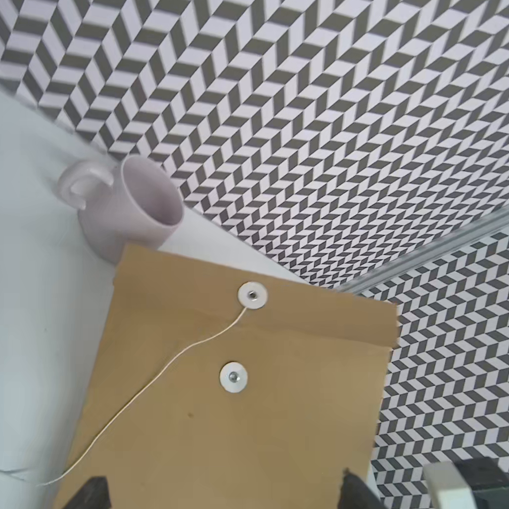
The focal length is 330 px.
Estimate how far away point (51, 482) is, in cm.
28.9
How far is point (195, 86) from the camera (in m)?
0.440
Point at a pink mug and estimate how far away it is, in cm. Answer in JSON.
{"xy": [126, 200], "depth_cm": 35.7}
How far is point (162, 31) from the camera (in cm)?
38.5
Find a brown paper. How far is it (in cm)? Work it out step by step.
Pixel: (222, 467)
Opposite edges: (86, 399), (367, 463)
Span in the image = sqrt((367 - 86)**2 + (463 - 399)**2) = 288 px
True span ~ 23.9 cm
Depth = focal length * true span / span in the image = 330 * 23.9 / 288 = 27.4 cm
